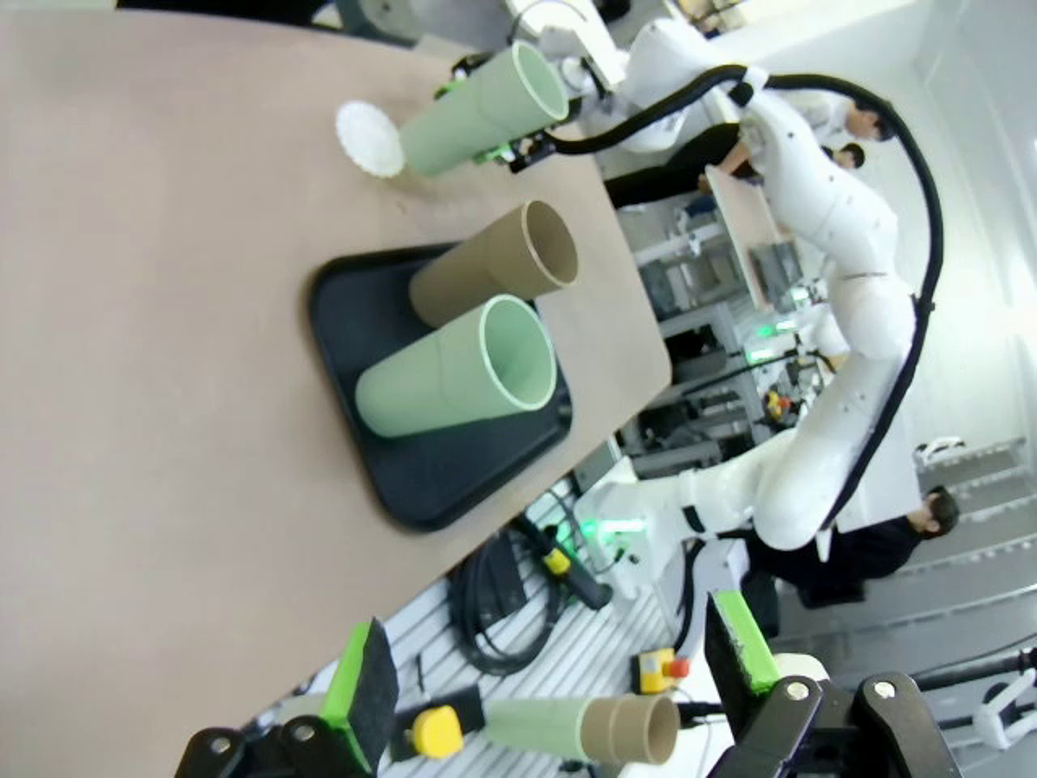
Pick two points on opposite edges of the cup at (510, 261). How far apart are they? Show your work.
True span: about 16.8 cm
Edge pixels: (415, 309), (567, 233)
Apparent span = sqrt((567 - 415)^2 + (309 - 233)^2) = 170 px
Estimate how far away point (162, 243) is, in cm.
38.1
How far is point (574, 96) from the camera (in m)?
0.598
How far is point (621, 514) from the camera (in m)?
0.983
